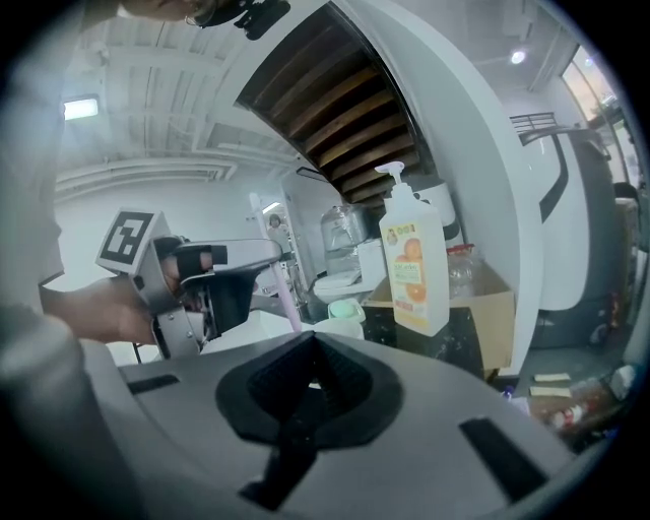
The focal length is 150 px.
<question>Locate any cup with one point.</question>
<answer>(341, 328)</answer>
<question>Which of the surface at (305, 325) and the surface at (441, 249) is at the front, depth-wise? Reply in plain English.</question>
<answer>The surface at (441, 249) is nearer.</answer>
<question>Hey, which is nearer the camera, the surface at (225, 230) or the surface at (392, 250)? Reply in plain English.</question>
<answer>The surface at (392, 250) is closer.</answer>
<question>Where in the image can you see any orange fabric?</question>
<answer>This photo doesn't show any orange fabric.</answer>
